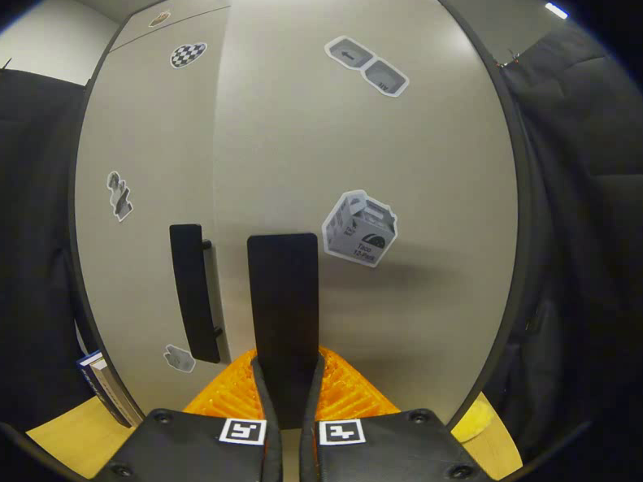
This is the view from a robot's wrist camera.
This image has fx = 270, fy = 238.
What's the extra depth of the spot at (125, 363) beyond the spot at (206, 339)? 5.2 centimeters
Depth of the spot at (110, 287) from the viewer? 23.9 centimeters
Looking at this photo, is the spot at (297, 355) farther from the camera than the spot at (494, 208)? Write 1 for yes and 0 for no. 0
depth of the spot at (437, 372) 21.9 centimeters
Could you tell me how far apart the spot at (206, 339) and the spot at (437, 372) really are? 23.0 centimeters
Let me check the distance from the spot at (297, 355) to the spot at (491, 136). 24.4 centimeters
Estimate the camera's range to the spot at (491, 136). 17.9 centimeters
